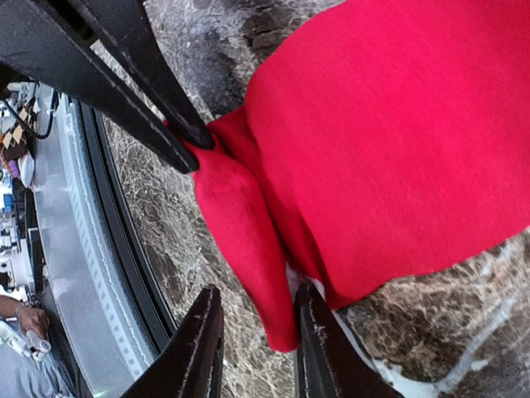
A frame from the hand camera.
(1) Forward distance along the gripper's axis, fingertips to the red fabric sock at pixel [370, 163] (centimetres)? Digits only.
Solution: 1.1
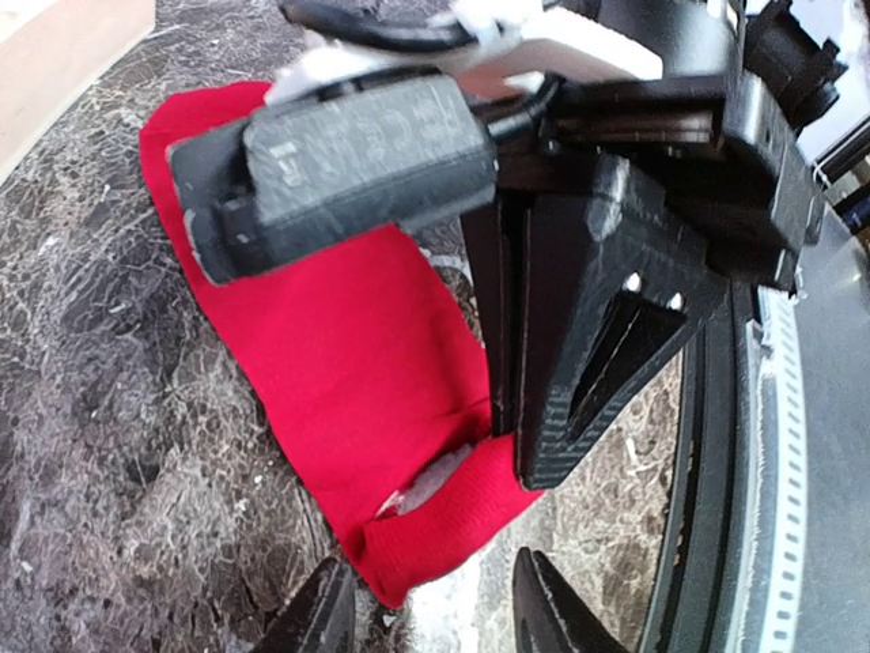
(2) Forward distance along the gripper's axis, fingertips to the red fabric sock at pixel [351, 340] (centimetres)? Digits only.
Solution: 7.0
